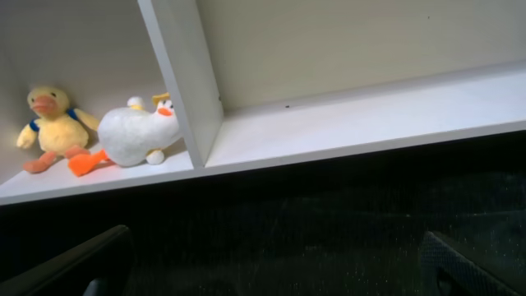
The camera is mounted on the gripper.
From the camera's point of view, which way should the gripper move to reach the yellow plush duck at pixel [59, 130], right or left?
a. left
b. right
a
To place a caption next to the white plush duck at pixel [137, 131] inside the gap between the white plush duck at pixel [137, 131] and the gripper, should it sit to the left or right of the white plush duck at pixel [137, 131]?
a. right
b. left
a
